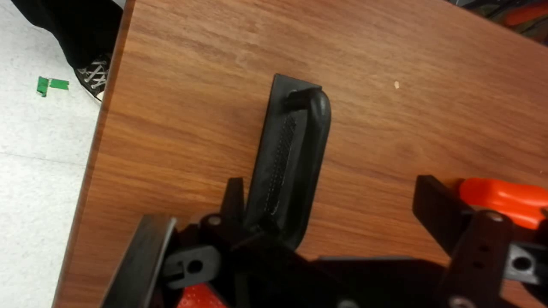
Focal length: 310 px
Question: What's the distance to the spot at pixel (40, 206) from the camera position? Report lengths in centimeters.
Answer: The depth is 83.1 cm.

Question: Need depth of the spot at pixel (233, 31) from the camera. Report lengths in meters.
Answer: About 0.201 m.

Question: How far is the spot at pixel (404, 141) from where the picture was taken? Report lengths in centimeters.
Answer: I'd estimate 24.2 cm.

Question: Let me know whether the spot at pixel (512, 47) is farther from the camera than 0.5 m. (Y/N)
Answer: N

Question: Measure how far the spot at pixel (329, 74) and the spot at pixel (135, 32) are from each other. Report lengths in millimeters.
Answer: The distance is about 127 mm.

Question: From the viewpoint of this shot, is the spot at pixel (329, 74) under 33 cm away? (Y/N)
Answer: Y

